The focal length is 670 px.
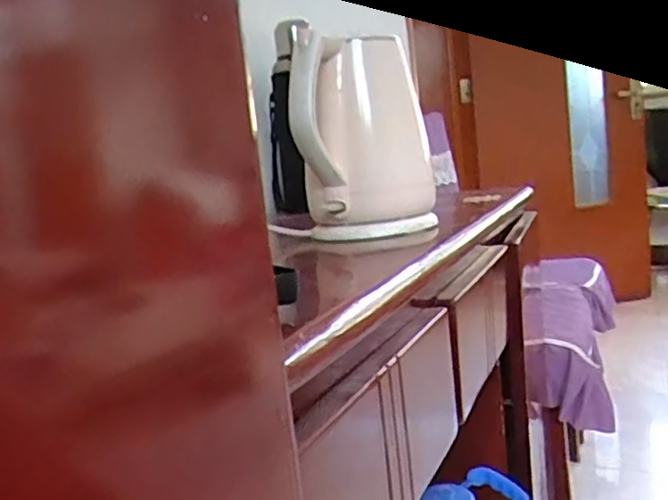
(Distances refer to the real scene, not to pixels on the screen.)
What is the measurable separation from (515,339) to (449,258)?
29.9cm

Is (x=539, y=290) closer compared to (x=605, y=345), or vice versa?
(x=539, y=290)

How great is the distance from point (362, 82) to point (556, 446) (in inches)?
35.50

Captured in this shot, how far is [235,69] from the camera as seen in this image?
5.621 ft

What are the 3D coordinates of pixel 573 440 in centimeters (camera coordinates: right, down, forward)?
(62.5, 49.7, 173.9)

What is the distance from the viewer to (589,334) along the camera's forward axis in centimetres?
152.2

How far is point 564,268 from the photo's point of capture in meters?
1.622

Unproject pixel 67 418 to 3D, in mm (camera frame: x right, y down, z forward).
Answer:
(-537, 340, 1342)

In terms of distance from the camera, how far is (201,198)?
211.0 cm

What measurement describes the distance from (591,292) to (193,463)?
97.6 centimetres

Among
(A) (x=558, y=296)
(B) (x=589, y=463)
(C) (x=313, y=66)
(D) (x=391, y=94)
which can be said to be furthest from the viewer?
(B) (x=589, y=463)

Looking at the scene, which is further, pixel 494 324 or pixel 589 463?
pixel 589 463

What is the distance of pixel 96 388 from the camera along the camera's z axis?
1321mm

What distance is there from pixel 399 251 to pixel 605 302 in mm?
1075

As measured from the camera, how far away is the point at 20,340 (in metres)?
1.921

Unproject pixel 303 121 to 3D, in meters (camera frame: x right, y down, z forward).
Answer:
(-0.030, -0.129, 0.669)

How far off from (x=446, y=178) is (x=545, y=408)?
82.9cm

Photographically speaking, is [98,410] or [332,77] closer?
[332,77]

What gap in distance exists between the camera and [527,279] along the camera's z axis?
1.599m

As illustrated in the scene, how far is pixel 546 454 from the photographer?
1.309 meters

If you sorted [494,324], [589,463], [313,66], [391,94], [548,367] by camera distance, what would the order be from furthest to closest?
1. [589,463]
2. [548,367]
3. [494,324]
4. [391,94]
5. [313,66]

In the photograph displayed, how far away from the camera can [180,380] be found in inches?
48.08

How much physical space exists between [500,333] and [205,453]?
0.656m
